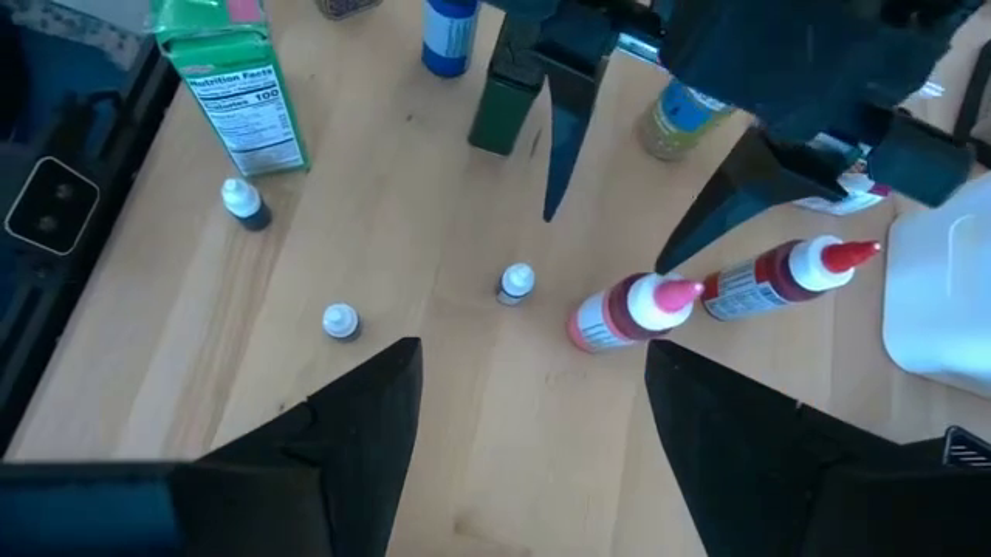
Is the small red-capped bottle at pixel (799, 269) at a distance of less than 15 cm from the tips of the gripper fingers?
Nope.
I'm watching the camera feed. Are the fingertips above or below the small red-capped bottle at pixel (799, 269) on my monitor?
Below.
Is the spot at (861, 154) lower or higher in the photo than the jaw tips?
Higher.
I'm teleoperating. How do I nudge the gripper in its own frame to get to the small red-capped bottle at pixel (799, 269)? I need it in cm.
Right by 15.0 cm, then down by 3.4 cm, then forward by 15.2 cm.
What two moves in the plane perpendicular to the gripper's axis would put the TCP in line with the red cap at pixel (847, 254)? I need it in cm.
Right by 16.3 cm, then down by 2.1 cm.
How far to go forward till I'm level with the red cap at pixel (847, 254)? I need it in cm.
13.8 cm.
